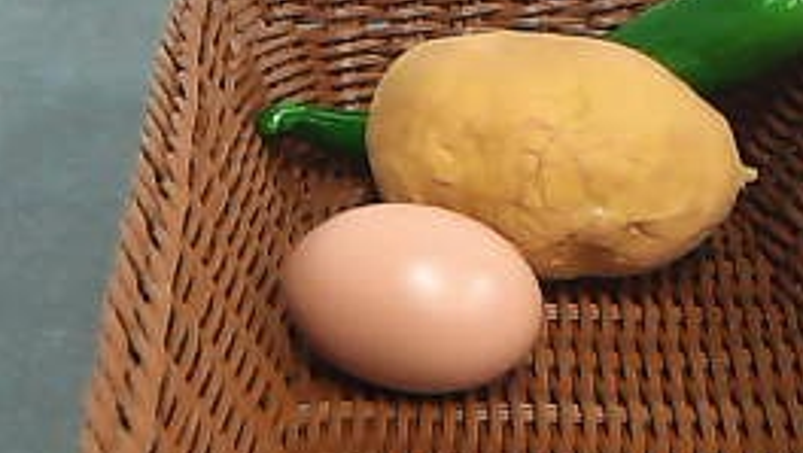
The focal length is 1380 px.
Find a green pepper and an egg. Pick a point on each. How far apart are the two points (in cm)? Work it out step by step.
Green pepper: at (774, 7), depth ≈ 36.9 cm
Egg: at (409, 296), depth ≈ 30.4 cm
Gap across the image ≈ 13.2 cm
Depth gap = 36.9 - 30.4 = 6.5 cm
Total distance = sqrt(gap across the image^2 + depth gap^2) = sqrt(13.2^2 + 6.5^2) = 14.7 cm
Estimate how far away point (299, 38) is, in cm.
43.4
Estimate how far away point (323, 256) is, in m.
0.315
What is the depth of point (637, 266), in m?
0.344
